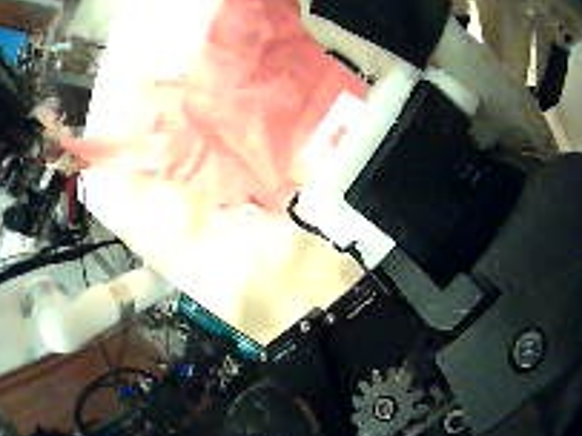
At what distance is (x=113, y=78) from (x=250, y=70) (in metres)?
0.450

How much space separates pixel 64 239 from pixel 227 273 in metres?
1.452

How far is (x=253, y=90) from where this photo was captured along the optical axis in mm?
263

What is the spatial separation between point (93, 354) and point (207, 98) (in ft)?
5.937

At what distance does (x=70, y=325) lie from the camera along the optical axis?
0.724 feet

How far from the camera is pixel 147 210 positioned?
0.402 m

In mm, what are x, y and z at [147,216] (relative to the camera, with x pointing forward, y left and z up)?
(405, 310, -2)

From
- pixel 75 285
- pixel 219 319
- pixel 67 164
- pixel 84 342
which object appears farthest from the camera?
pixel 75 285

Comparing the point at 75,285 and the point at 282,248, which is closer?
the point at 282,248

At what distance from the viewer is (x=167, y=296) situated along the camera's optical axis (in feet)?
1.509

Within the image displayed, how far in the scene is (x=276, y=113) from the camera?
10.33 inches

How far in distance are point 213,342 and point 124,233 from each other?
35.6 cm

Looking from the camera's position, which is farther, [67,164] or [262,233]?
[262,233]

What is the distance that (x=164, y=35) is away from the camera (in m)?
0.310

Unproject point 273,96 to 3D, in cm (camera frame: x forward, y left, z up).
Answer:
(25.6, 1.7, 15.8)

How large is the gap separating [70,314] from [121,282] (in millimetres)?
134

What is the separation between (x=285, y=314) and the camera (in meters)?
0.351

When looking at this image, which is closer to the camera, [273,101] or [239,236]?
[273,101]

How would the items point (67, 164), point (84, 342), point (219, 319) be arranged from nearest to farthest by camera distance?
point (67, 164) → point (84, 342) → point (219, 319)

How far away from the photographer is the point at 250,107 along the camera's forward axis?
27.0 cm

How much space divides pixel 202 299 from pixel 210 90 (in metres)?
0.388

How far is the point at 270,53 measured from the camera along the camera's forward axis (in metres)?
0.245

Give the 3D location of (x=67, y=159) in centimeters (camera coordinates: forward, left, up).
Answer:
(17.4, 28.1, 7.1)
